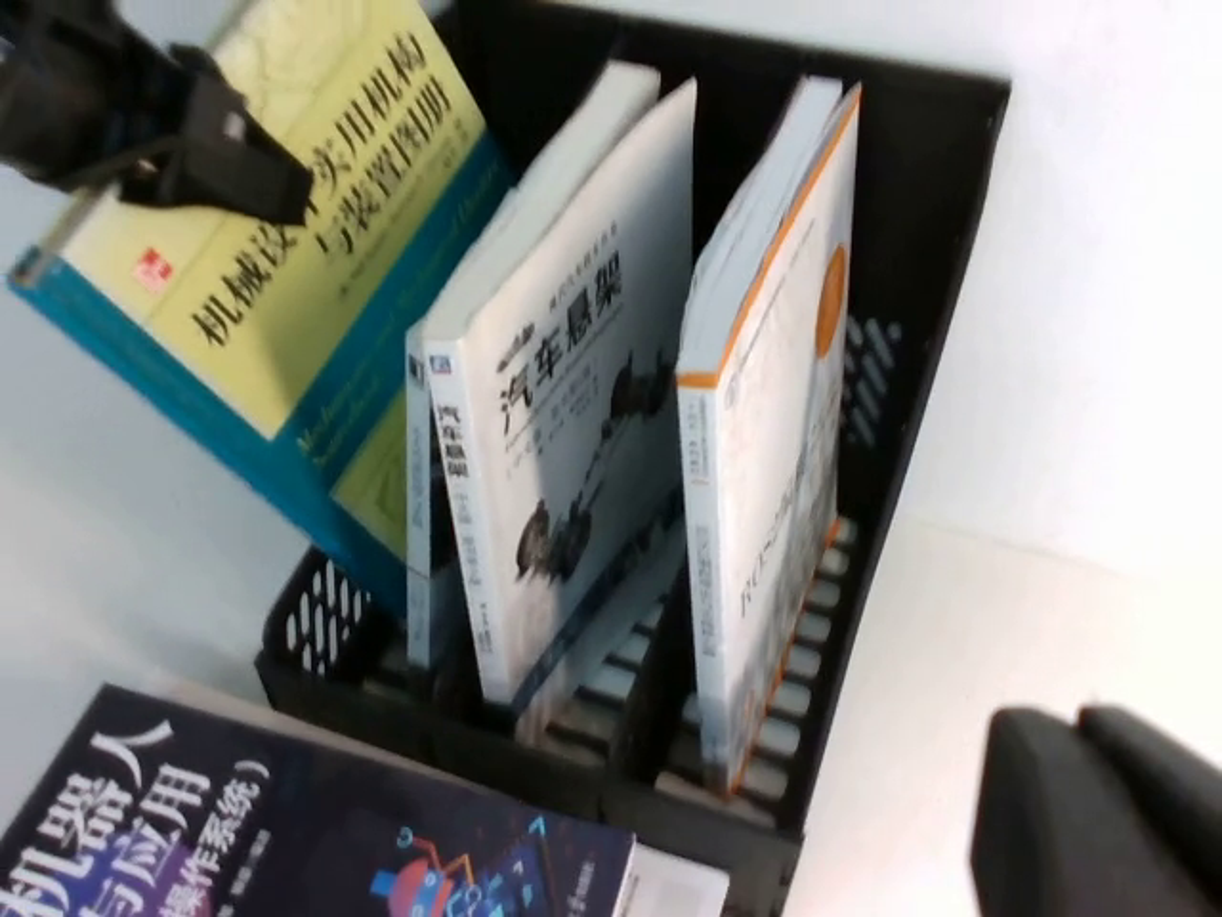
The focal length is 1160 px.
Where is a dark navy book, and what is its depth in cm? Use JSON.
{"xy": [172, 810], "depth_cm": 46.1}
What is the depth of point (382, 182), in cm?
46.0
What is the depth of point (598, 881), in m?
0.444
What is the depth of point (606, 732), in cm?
57.4
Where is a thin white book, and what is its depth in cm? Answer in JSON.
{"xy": [548, 339], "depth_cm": 43.8}
